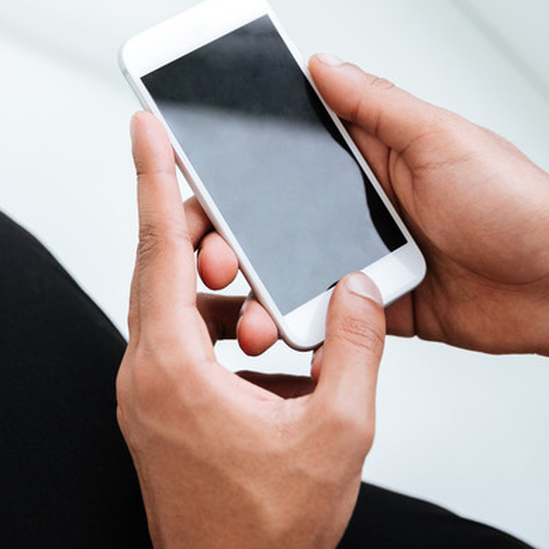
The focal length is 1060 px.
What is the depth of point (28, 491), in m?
0.380
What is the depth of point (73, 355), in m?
0.414
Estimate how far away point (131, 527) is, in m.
0.380
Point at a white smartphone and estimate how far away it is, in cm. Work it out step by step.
Position in the image: (269, 161)
Edge pixels: (179, 14), (385, 301)
Size in the image = sqrt((385 - 179)**2 + (301 - 14)**2) = 353 px
Actual size ~ 14.3 cm
Distance from the camera = focal length * actual size / size in the image = 1060 * 14.3 / 353 = 42.9 cm
